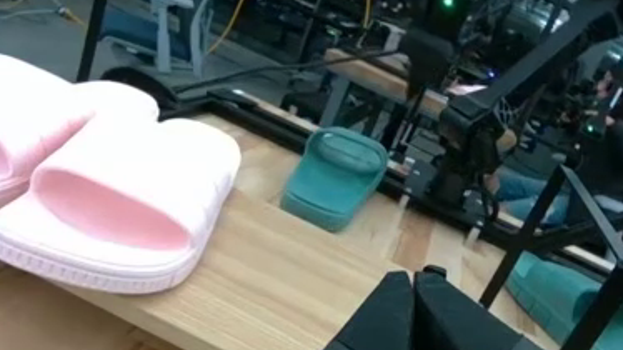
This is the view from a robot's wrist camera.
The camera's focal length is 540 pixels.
I want to know how far the teal slide near (x=337, y=175) is from the camera.
=> 24.3 inches.
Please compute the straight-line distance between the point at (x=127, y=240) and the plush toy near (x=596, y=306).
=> No plush toy in this image.
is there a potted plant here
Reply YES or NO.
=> NO.
